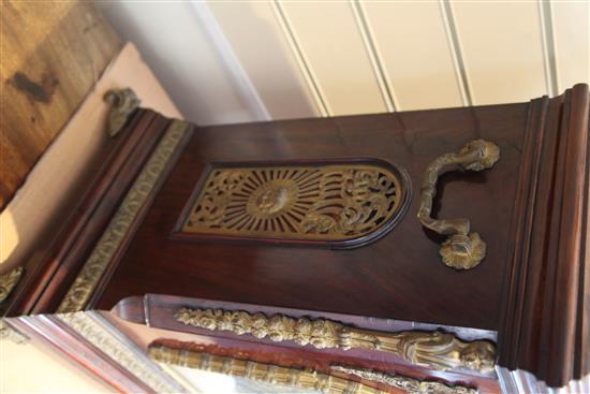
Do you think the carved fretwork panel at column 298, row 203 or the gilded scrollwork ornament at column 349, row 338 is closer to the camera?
The gilded scrollwork ornament.
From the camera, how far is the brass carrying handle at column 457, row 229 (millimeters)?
Approximately 571 mm.
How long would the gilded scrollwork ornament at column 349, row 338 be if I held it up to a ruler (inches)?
Approximately 9.0 in.
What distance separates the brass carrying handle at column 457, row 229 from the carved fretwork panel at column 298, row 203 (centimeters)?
Approximately 14.4 cm.
